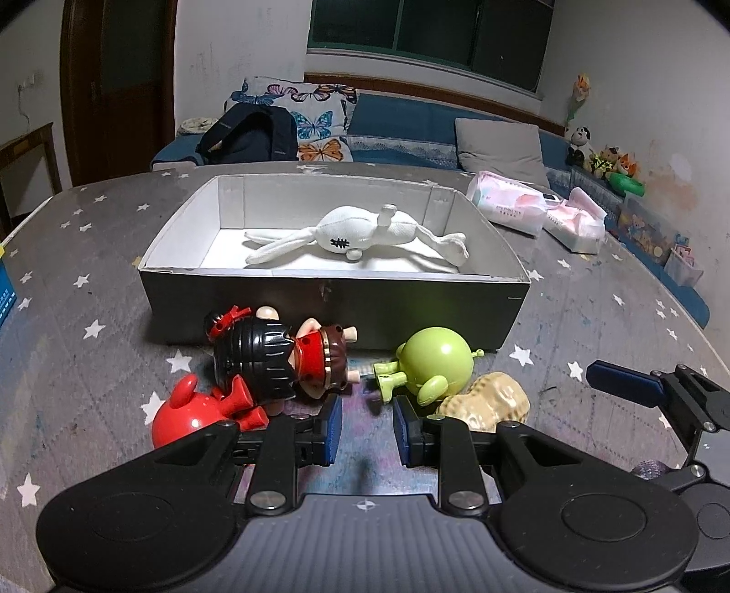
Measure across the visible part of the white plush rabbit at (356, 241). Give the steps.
Real span ≈ 5.3 cm
Edge pixels: (356, 260), (357, 207)
Span in the image = sqrt((357 - 356)^2 + (260 - 207)^2) = 53 px
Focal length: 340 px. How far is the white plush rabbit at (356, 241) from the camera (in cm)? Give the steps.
Depth = focal length * real span / span in the image = 340 * 5.3 / 53 = 34.0 cm
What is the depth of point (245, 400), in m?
0.161
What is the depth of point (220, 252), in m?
0.331
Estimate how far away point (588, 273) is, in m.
0.418
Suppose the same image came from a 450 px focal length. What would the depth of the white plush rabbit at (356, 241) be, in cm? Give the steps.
Depth = focal length * real span / span in the image = 450 * 5.3 / 53 = 45.0 cm
